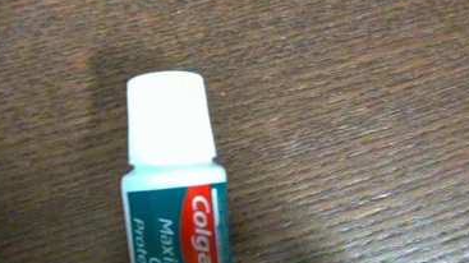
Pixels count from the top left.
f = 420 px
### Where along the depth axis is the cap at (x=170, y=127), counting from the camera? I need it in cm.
It's 8.2 cm away.

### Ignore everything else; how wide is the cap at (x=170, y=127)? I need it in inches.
I'd say 0.6 in.

